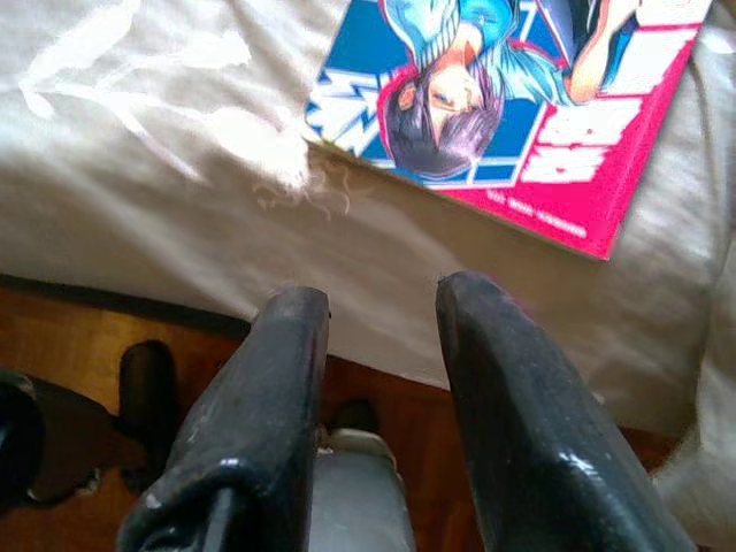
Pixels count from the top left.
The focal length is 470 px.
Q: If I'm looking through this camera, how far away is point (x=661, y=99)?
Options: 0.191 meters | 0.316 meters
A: 0.191 meters
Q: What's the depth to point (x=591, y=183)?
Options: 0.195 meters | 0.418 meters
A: 0.195 meters
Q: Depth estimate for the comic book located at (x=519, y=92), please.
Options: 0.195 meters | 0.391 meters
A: 0.195 meters
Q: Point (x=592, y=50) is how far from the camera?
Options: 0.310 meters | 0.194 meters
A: 0.194 meters
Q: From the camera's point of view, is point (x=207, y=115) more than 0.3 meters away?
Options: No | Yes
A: No
